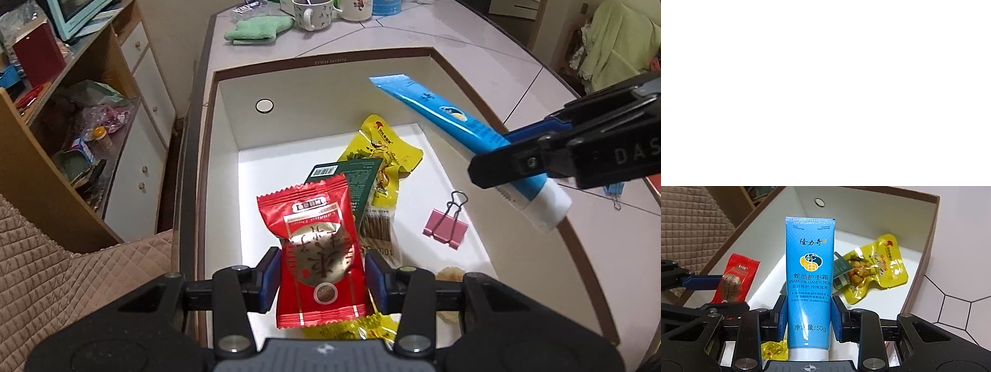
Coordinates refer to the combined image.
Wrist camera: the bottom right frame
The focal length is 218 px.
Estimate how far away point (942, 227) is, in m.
0.330
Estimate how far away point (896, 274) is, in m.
0.295
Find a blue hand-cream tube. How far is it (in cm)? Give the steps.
Location: (810, 277)
Edge pixels: (808, 349), (810, 217)
Size in pixels = sqrt((810 - 808)**2 + (349 - 217)**2) = 132 px
Actual size ~ 7.3 cm
Distance = focal length * actual size / size in pixels = 218 * 7.3 / 132 = 12.1 cm
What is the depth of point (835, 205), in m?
0.352
